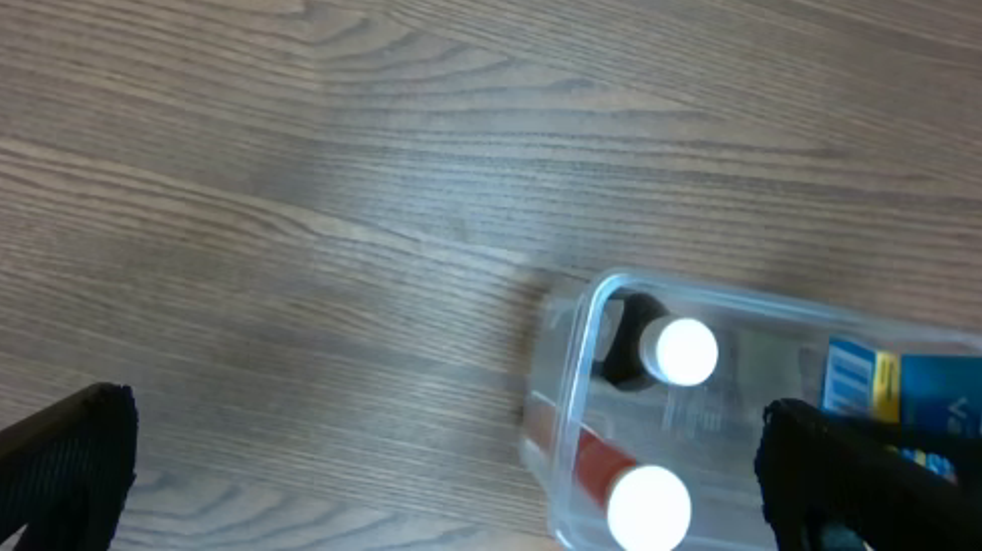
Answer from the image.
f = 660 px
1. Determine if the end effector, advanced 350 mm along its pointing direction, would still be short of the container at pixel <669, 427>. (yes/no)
no
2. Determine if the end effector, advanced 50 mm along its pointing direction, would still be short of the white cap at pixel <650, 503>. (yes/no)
yes
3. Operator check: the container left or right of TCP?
right
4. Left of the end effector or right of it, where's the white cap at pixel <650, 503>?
right
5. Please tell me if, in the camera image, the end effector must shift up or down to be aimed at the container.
down
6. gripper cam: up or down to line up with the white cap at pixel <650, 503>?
down
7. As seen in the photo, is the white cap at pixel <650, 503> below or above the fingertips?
below
